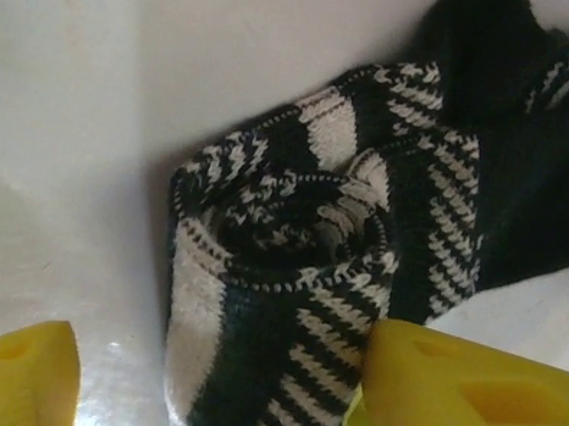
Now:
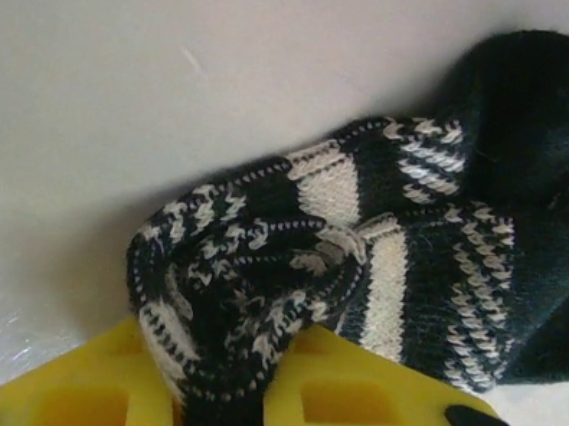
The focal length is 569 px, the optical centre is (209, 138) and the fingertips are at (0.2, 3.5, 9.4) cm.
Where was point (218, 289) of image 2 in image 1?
[258, 231]
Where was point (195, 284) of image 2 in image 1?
[231, 222]
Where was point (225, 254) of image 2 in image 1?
[261, 200]
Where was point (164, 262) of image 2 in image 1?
[203, 195]
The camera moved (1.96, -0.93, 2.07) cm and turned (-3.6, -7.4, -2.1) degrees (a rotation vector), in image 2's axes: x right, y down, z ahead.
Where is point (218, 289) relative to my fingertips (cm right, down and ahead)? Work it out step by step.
In image 1: (258, 231)
Lens distortion: small
Corrected for the turn = (258, 231) rotated by (3.6, 7.4, 2.1) degrees = (330, 199)
Shift in x = 330 - 218 = 112 px
Pixels from centre = 330 - 209 = 121 px
Depth = (focal length · move right - pixels from centre · move ahead) / shift = (569 · 1.96 - 121 · 2.07) / 112 = (1115.24 - 250.47) / 112 = 864.77 / 112 = 7.7 cm
Right of the camera = (x - centre x) · depth / focal length = (218 - 209) · 7.7 / 569 = 0.1 cm
Down from the camera = (y - centre y) · depth / focal length = (289 - 138) · 7.7 / 569 = 2.0 cm
From the fingertips = (right, down, depth) - fingertips = (0.1, 2.0, 7.7) - (0.2, 3.5, 9.4) = (-0.1, -1.5, -1.7) cm
Between the fingers? no
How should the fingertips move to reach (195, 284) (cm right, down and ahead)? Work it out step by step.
In image 1: (231, 222)
Lens distortion: small
Corrected for the turn = (231, 222) rotated by (3.6, 7.4, 2.1) degrees = (302, 189)
Shift in x = 302 - 195 = 107 px
Pixels from centre = 302 - 209 = 93 px
Depth = (focal length · move right - pixels from centre · move ahead) / shift = (569 · 1.96 - 93 · 2.07) / 107 = (1115.24 - 192.51) / 107 = 922.73 / 107 = 8.6 cm
Right of the camera = (x - centre x) · depth / focal length = (195 - 209) · 8.6 / 569 = -0.2 cm
Down from the camera = (y - centre y) · depth / focal length = (284 - 138) · 8.6 / 569 = 2.2 cm
From the fingertips = (right, down, depth) - fingertips = (-0.2, 2.2, 8.6) - (0.2, 3.5, 9.4) = (-0.4, -1.3, -0.8) cm
Between the fingers? maybe
